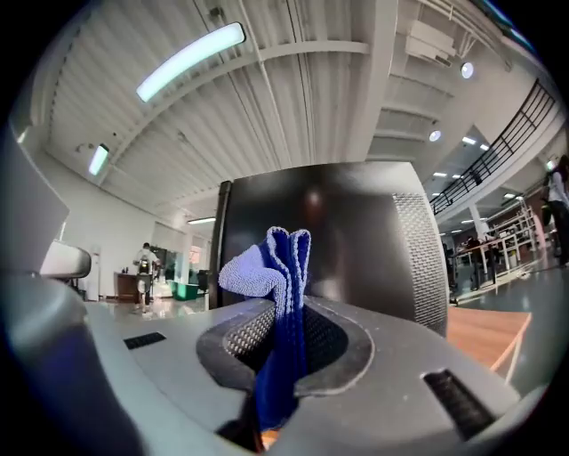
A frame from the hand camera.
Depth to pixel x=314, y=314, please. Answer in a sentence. Measured from the camera, pixel x=314, y=314 is 7.7 cm away.
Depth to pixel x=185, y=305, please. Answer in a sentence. Measured from the camera, pixel x=185, y=305 is 330.8 cm away.
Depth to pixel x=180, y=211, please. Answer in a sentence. Measured from the camera, pixel x=180, y=211 is 344.5 cm away.
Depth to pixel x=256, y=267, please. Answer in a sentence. Measured from the camera, pixel x=256, y=267 is 9.2 cm away.
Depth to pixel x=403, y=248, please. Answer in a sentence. Measured from the camera, pixel x=403, y=248 is 14.7 cm away.
